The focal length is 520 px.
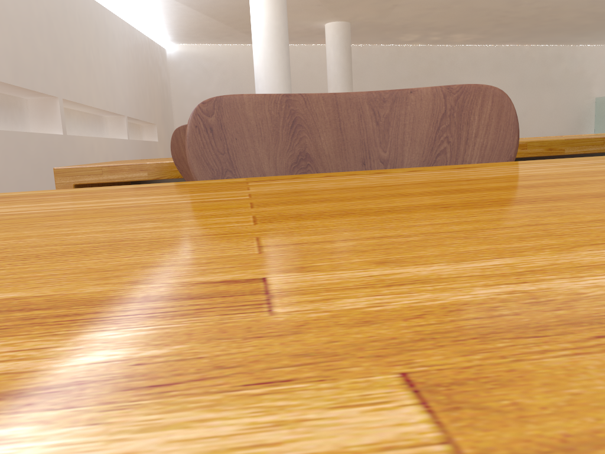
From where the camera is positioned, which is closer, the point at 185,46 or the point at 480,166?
the point at 480,166

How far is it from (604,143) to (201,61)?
31.0ft

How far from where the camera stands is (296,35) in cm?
946

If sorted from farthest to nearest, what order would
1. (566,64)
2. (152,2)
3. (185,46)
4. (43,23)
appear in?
(566,64) → (185,46) → (152,2) → (43,23)

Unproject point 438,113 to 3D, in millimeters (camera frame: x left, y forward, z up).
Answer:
(-161, 621, 134)

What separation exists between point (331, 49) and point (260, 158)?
860cm

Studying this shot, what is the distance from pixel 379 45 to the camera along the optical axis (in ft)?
34.2

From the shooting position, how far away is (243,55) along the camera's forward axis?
10.2 meters

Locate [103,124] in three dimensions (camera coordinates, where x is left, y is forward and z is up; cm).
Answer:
(218, 572, 112)

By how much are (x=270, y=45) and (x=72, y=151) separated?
2.85 metres

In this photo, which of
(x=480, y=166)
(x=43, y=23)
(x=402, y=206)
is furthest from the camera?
(x=43, y=23)

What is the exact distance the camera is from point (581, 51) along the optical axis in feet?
35.9

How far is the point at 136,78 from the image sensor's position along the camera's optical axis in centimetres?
669

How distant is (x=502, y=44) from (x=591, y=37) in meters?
1.63

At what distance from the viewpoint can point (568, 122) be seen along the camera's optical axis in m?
11.1

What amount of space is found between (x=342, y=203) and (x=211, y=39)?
10.2m

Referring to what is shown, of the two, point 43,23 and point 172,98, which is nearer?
point 43,23

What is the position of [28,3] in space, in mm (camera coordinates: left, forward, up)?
(1714, 3280, 1396)

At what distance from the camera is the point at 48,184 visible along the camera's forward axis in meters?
3.40

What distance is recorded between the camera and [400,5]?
26.1 feet

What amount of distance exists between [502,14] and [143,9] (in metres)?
5.65

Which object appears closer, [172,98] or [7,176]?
[7,176]

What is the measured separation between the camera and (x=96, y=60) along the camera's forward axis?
480 cm
